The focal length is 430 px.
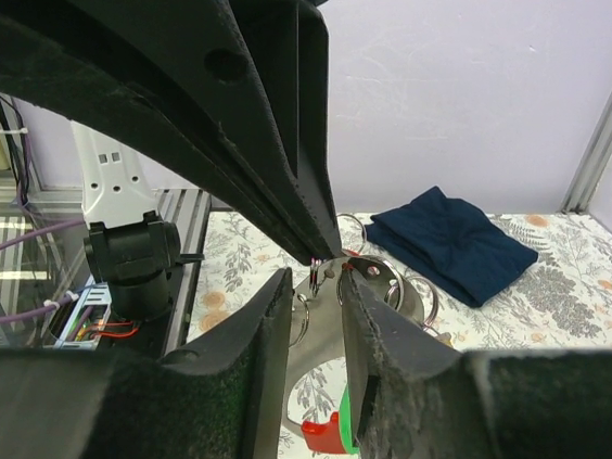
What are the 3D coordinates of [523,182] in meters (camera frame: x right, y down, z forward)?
(0.426, -0.092, 0.814)

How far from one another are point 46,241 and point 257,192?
64.7 centimetres

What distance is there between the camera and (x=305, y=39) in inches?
5.26

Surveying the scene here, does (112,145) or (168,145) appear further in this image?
(112,145)

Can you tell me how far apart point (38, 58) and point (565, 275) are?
0.71 meters

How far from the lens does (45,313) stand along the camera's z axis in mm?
501

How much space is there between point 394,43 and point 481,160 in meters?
0.28

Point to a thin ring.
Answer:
(307, 315)

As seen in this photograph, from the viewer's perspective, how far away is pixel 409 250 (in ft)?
2.07

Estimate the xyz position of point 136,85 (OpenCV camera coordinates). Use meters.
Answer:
(-0.035, -0.029, 0.087)

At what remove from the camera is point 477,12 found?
63.7 cm

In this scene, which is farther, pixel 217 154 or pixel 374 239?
pixel 374 239

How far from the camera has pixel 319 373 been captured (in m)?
0.46

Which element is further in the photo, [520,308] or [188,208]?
[188,208]

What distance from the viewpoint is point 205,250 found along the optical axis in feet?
2.06

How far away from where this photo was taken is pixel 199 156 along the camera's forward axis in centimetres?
10.5

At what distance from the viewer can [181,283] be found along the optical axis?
55.7 centimetres

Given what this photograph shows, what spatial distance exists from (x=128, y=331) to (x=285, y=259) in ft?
0.75
